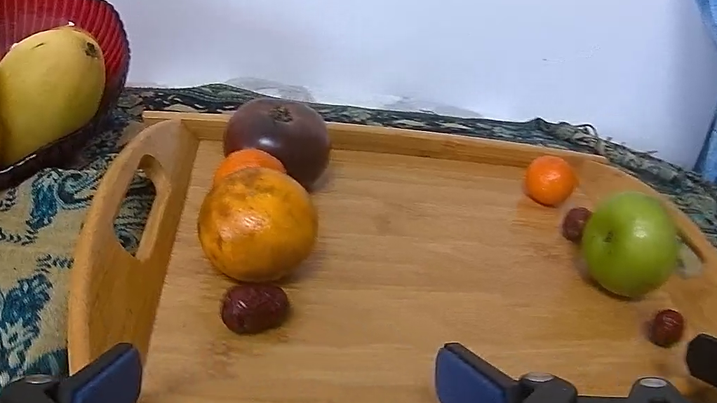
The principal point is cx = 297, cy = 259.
(1) Along the camera axes (x right, y down, z forward), how far is the mango from the camera in each direction? Give signed values in cm.
Solution: (-15.4, -8.2, 30.0)
(2) Relative to the camera, what is the 3D location of the red date? Give three values in cm along the axes x right, y down, z forward.
Solution: (-1.5, 3.4, 21.2)
